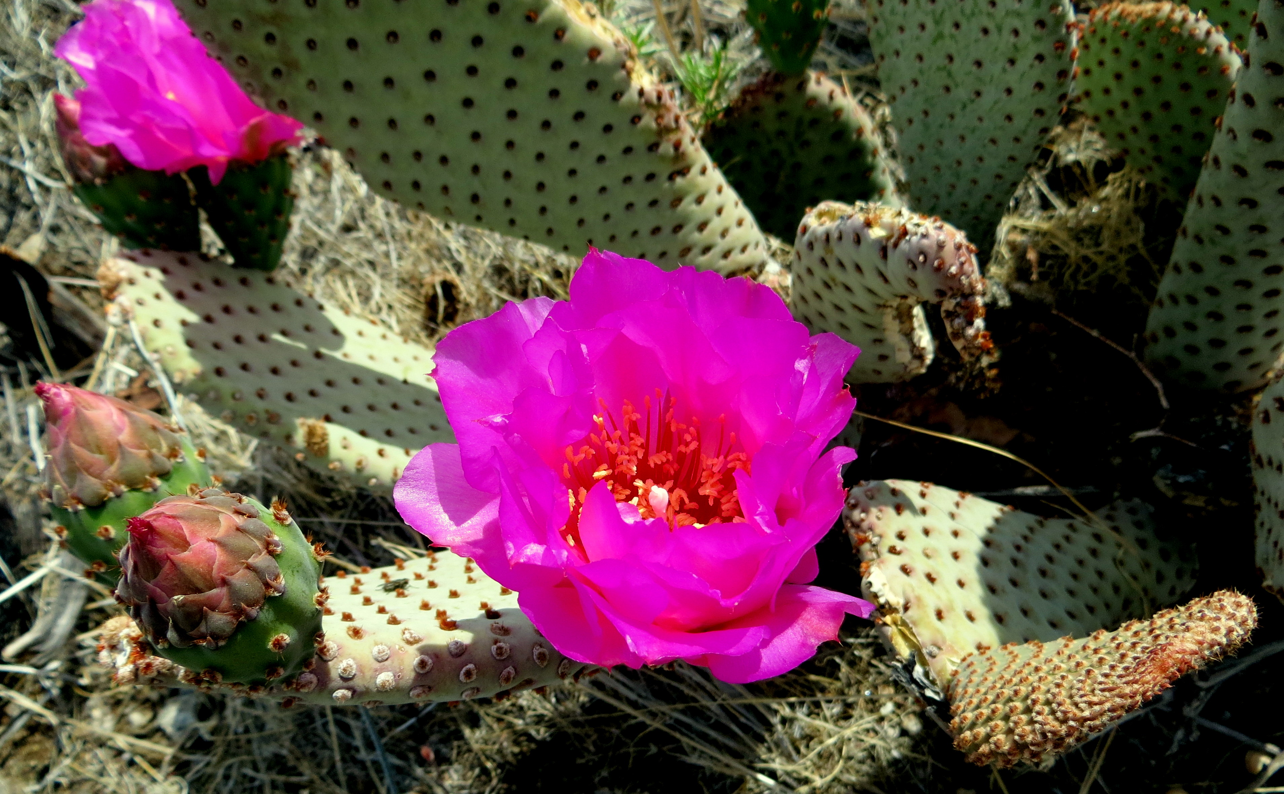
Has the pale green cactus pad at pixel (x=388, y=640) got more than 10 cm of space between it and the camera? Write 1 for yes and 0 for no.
1
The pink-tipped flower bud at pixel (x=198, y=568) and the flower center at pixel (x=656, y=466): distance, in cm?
7.0 cm
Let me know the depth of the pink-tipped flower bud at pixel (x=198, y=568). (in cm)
14.8 cm
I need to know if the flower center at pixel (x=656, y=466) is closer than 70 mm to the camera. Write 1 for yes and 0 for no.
0
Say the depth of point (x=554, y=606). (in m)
0.150 m
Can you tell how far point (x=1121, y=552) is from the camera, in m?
0.228 m
